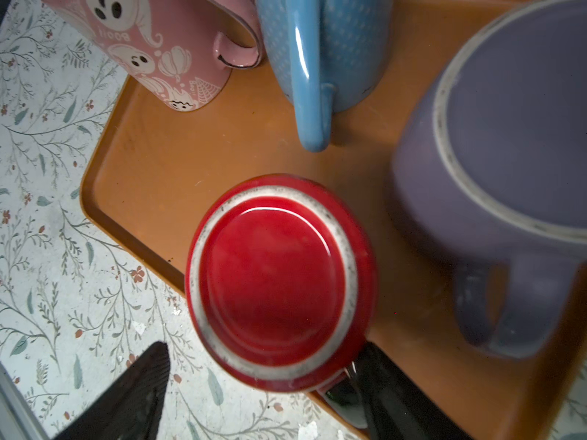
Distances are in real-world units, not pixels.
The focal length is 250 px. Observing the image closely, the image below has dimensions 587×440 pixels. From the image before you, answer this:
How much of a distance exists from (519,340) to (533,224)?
0.154ft

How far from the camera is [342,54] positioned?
13.8cm

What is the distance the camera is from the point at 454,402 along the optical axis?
15.1 centimetres

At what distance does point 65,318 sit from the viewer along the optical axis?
23.3 centimetres

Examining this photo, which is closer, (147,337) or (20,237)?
(147,337)

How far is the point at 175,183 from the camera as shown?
0.22 m

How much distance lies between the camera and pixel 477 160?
86 mm

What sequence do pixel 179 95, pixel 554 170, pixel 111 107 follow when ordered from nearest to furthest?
pixel 554 170 → pixel 179 95 → pixel 111 107

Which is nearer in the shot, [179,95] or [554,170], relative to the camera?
[554,170]

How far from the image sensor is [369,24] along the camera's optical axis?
0.436 feet

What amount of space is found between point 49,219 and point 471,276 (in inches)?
15.74

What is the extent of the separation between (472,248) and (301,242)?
0.07 meters

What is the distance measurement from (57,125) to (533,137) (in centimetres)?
43.1

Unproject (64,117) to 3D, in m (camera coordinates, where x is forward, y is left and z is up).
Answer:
(0.276, 0.290, 0.121)

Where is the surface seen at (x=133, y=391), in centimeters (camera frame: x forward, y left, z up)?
(6.5, 4.5, -4.5)

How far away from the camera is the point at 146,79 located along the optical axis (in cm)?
17.8

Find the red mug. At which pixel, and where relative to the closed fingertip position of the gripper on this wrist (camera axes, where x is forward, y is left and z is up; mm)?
(274, 281), offset (3, -5, 26)

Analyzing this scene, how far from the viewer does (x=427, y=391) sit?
0.508ft
